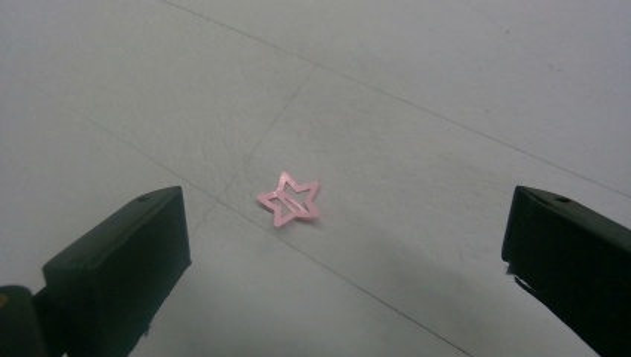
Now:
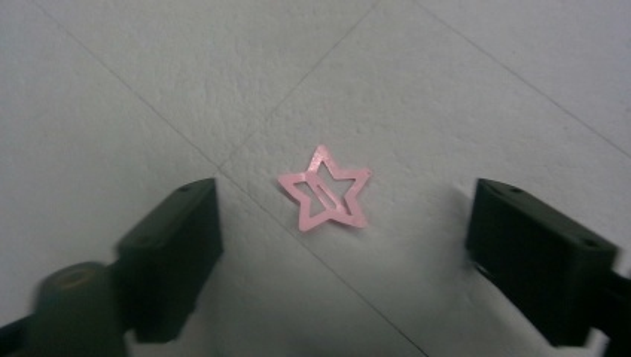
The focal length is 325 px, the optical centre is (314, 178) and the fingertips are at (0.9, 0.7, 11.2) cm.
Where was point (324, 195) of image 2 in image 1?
[291, 203]
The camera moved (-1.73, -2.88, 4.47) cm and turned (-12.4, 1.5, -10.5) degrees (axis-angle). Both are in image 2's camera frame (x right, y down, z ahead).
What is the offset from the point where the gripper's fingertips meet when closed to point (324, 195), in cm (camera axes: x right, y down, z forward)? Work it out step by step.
Match in image 1: (291, 203)
Lens distortion: small
With the camera's turn undone = (291, 203) rotated by (12.4, -1.5, 10.5) degrees = (284, 127)
Disparity in y = 127 - 195 = -68 px
Pixels from centre = 127 - 178 = -51 px
Depth = (focal length * move down - pixels from centre * move ahead) / disparity = (325 * (-2.88) - (-51) * 4.47) / (-68) = (-936 - (-227.97)) / (-68) = -708.03 / (-68) = 10.4 cm
Right of the camera = (x - centre x) * depth / focal length = (324 - 314) * 10.4 / 325 = 0.3 cm
Down from the camera = (y - centre y) * depth / focal length = (195 - 178) * 10.4 / 325 = 0.5 cm
Offset = (right, down, depth) - fingertips = (0.3, 0.5, 10.4) - (0.9, 0.7, 11.2) = (-0.6, -0.2, -0.8) cm
Would the fingertips close on that exact spot? yes
